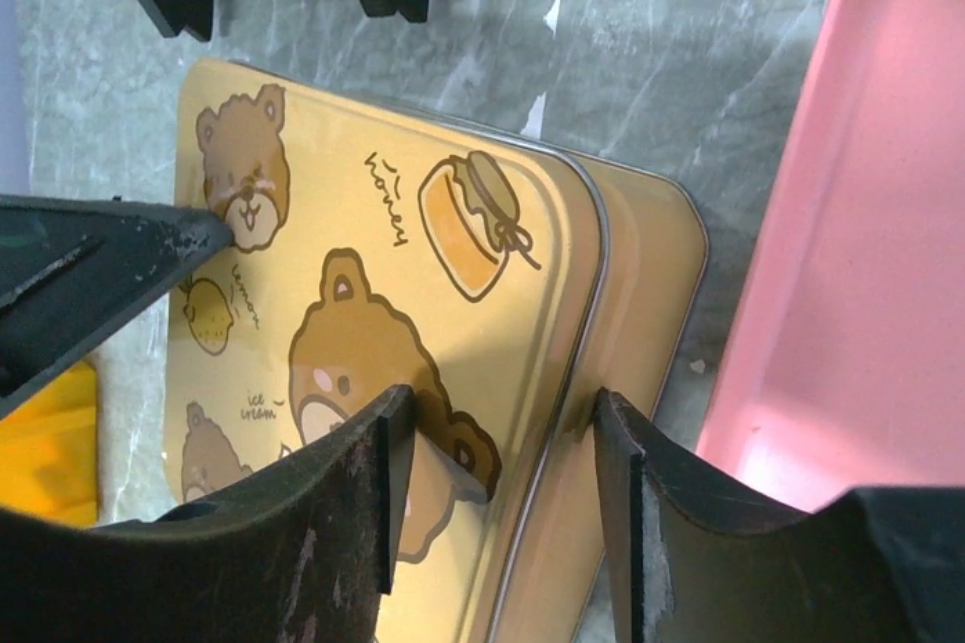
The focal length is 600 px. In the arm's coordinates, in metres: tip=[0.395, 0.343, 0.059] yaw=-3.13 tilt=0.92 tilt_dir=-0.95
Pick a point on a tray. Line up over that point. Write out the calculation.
Tray: at (929, 250)
Where the gripper would land: (509, 404)
Error right in the image ≈ 0.080 m
Error up in the image ≈ 0.038 m
Image right, in the arm's axes = (cos(yaw), sin(yaw)) = (cos(-3.13), sin(-3.13)) = (-1.000, -0.012)
Image up, in the arm's axes = (-sin(yaw), cos(yaw)) = (0.012, -1.000)
Move = error right × image right + error up × image up = 0.080 × (-1.000, -0.012) + 0.038 × (0.012, -1.000) = (-0.080, -0.039) m
Goal = tip + move = (0.395, 0.343) + (-0.080, -0.039) = (0.315, 0.304) m
Length of the move = √((-0.080)² + (-0.039)²) = 0.089 m
Already lined up (within 0.02 m)? 0.089 ≥ 0.02, so no
